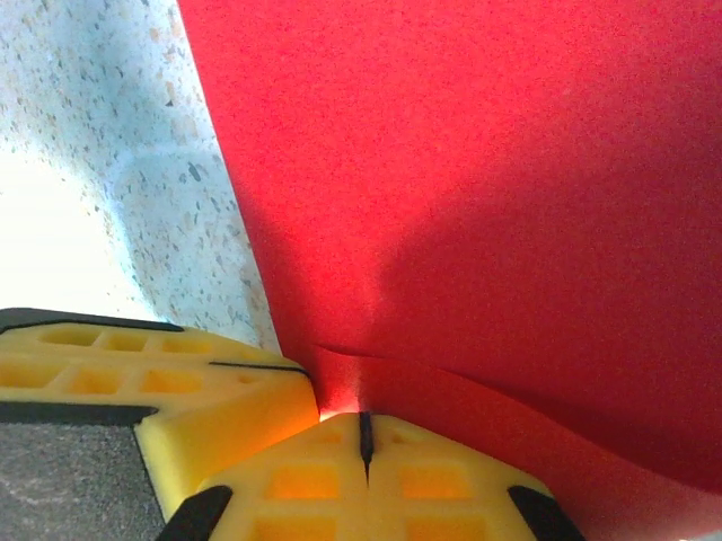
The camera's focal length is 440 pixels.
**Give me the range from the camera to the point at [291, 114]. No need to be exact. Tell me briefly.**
The range from the camera to the point at [291, 114] is 76 millimeters.

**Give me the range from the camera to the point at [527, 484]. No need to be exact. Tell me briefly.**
The range from the camera to the point at [527, 484] is 64 millimeters.

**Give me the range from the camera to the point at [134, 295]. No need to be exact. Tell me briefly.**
The range from the camera to the point at [134, 295] is 153 millimeters.

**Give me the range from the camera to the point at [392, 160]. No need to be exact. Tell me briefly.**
The range from the camera to the point at [392, 160] is 67 millimeters.

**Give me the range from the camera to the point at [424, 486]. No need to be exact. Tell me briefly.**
The range from the camera to the point at [424, 486] is 71 millimeters.

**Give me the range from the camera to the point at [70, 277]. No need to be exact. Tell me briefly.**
The range from the camera to the point at [70, 277] is 194 millimeters.

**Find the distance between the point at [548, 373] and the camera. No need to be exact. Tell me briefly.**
The z-distance from the camera to the point at [548, 373] is 63 millimeters.

